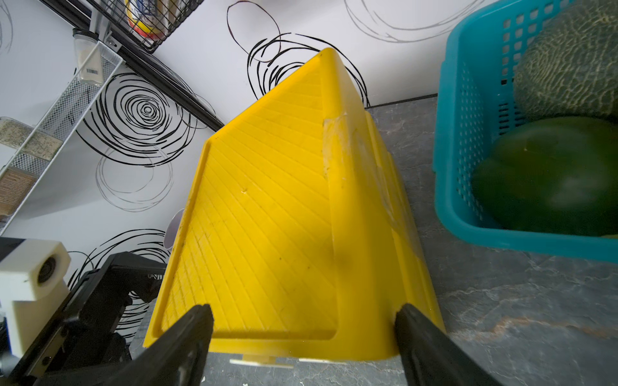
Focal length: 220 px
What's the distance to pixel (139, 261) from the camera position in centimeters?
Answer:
Depth: 23.9 cm.
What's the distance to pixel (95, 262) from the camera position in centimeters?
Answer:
Depth: 61.4 cm.
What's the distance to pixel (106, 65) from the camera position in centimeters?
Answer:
Depth: 52.5 cm.
